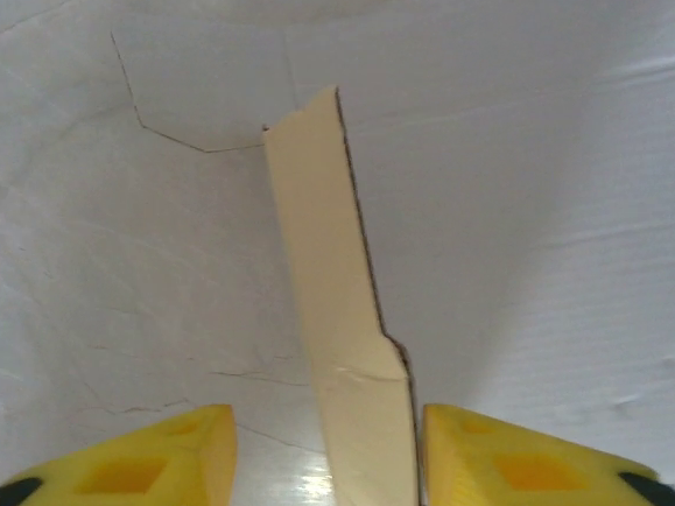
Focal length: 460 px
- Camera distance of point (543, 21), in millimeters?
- 153 millimeters.
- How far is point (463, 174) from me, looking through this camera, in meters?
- 0.160 meters.
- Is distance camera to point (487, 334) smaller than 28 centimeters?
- Yep.
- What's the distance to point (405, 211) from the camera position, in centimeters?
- 16.4 centimeters.
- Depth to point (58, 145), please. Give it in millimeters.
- 177 millimeters.
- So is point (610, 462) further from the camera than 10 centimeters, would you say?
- Nope.
